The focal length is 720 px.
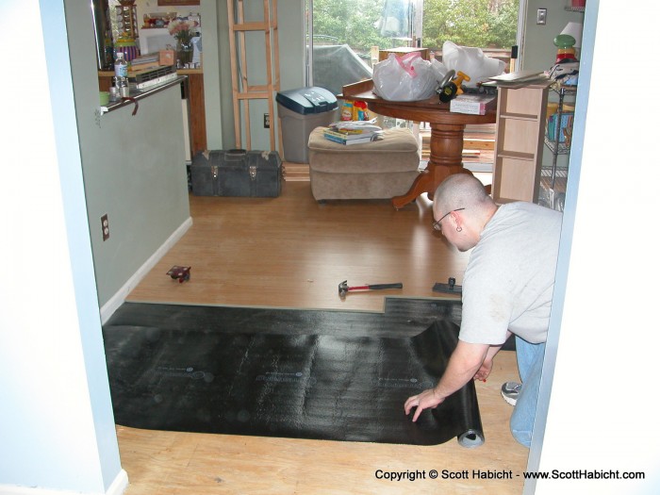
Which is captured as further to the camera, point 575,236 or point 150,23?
point 150,23

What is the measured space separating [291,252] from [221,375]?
162 centimetres

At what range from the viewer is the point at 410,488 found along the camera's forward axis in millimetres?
2434

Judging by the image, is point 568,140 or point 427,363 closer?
point 427,363

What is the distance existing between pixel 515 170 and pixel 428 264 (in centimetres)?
79

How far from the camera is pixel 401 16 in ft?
21.2

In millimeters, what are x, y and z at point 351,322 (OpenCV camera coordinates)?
(107, 380, 3635)

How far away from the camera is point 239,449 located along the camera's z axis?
8.63 ft

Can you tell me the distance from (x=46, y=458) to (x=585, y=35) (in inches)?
79.2

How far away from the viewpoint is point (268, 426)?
9.00 feet

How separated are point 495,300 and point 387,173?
10.9 feet

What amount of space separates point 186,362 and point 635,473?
1.90 meters

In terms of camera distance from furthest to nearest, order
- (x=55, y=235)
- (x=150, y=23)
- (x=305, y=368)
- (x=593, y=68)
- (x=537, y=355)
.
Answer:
1. (x=150, y=23)
2. (x=305, y=368)
3. (x=537, y=355)
4. (x=55, y=235)
5. (x=593, y=68)

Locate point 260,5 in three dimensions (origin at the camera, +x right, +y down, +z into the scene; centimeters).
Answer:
(-62, -218, 647)

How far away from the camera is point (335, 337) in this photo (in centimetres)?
348

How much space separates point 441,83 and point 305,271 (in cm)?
174

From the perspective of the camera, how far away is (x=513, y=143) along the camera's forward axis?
444 centimetres

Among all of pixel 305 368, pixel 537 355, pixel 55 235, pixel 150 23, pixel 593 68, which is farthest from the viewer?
pixel 150 23

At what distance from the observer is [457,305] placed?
381 centimetres

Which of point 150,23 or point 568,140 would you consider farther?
point 150,23

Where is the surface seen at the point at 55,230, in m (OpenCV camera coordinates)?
(-0.76, -0.05, 2.01)

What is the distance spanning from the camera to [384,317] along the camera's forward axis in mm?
3686

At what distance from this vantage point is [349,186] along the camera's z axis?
5562 millimetres
